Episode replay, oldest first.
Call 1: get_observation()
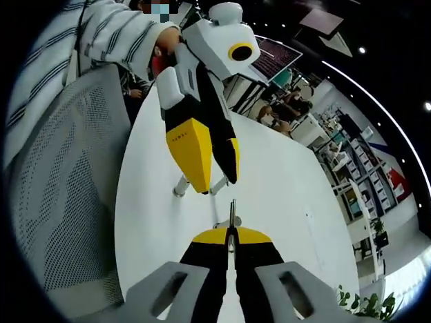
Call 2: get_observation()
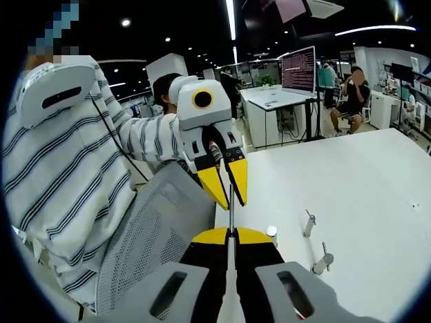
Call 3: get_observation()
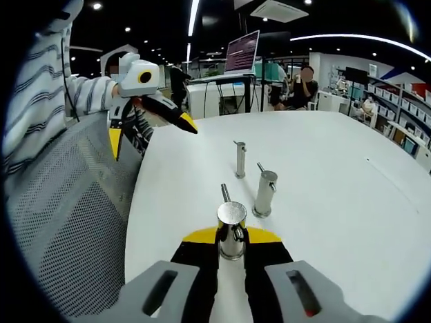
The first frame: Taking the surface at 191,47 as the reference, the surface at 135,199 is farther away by 0.12 m.
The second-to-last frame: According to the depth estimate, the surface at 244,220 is 0.32 m from the camera.
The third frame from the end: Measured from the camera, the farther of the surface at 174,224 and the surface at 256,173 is the surface at 256,173.
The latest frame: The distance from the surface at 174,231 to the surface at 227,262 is 0.08 m.
